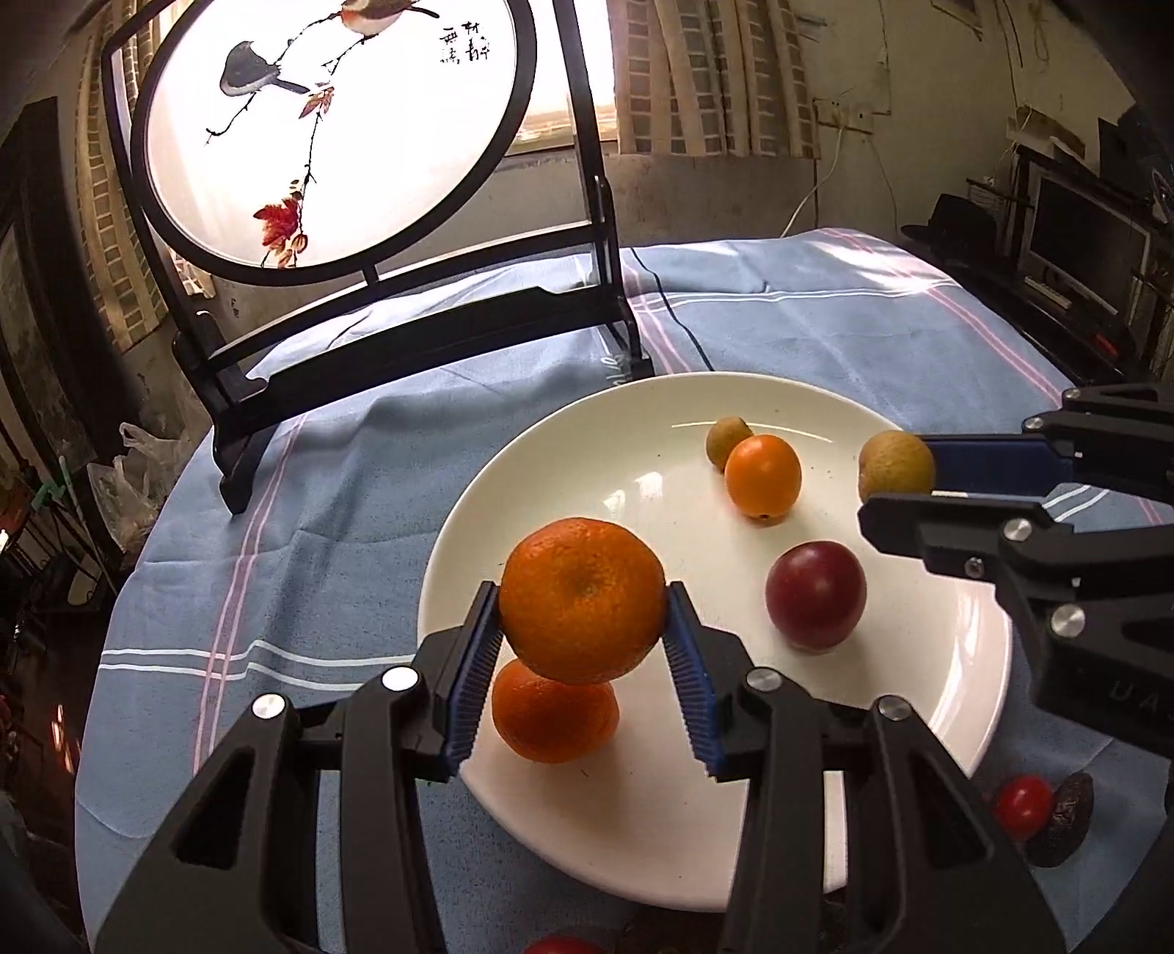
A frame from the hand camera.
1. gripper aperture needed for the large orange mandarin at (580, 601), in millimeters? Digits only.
41
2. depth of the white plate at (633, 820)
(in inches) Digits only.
4.8
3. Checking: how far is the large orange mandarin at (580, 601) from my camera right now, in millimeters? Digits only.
101
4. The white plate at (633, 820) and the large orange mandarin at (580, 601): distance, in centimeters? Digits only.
9.2
